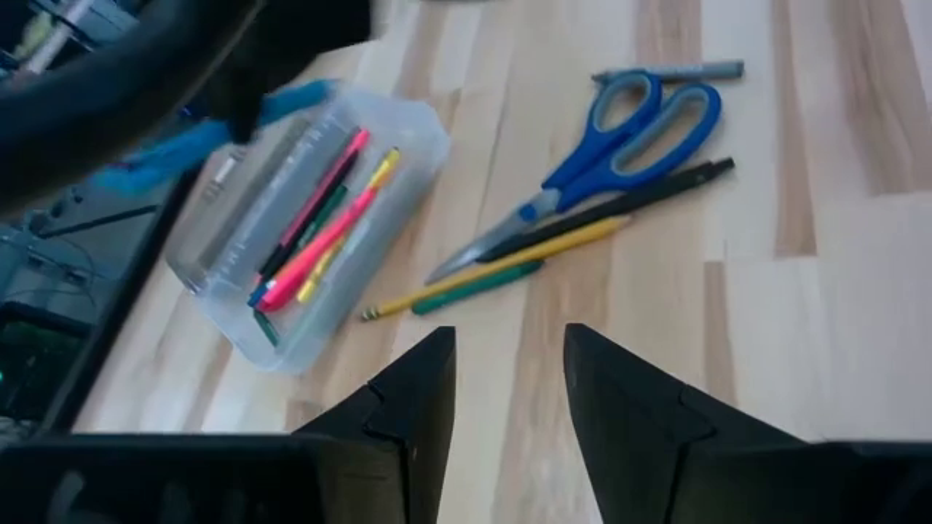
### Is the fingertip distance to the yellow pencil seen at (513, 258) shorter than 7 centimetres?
Nope

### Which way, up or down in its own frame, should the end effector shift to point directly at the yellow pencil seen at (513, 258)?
Down

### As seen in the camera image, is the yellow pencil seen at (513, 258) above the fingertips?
Yep

